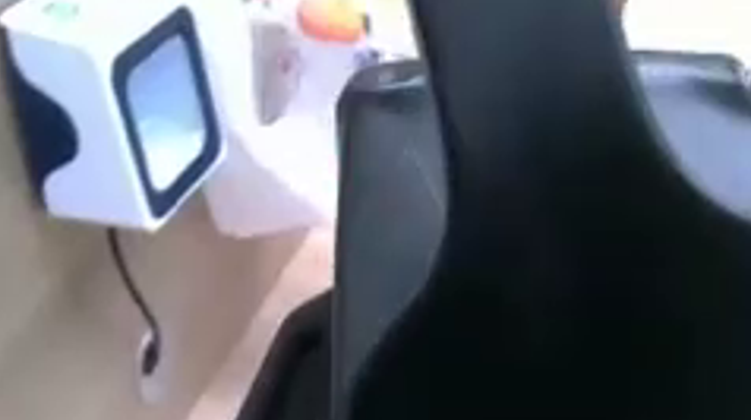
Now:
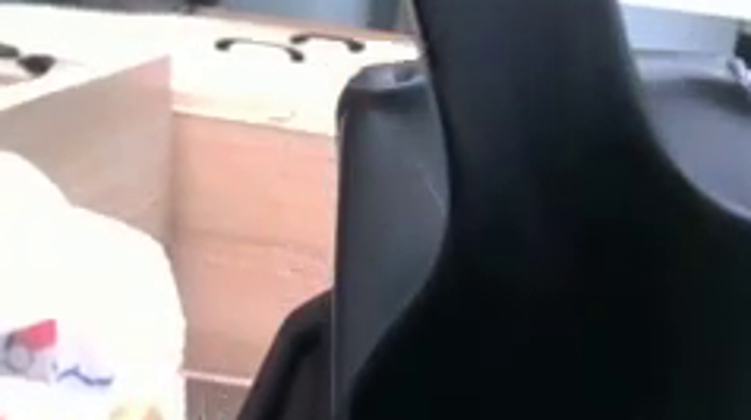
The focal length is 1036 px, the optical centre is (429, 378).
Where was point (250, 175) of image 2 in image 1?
out of view
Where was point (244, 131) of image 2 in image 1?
out of view
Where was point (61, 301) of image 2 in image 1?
out of view
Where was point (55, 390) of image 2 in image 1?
out of view
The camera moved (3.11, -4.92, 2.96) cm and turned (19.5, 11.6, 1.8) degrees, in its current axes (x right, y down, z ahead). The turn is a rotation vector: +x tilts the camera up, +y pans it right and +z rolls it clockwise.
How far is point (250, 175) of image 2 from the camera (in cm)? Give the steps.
In image 1: out of view, so can't triangulate
Depth by eye ≈ 104.0 cm
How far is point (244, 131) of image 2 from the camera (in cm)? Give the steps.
In image 1: out of view, so can't triangulate
Depth by eye ≈ 102.7 cm
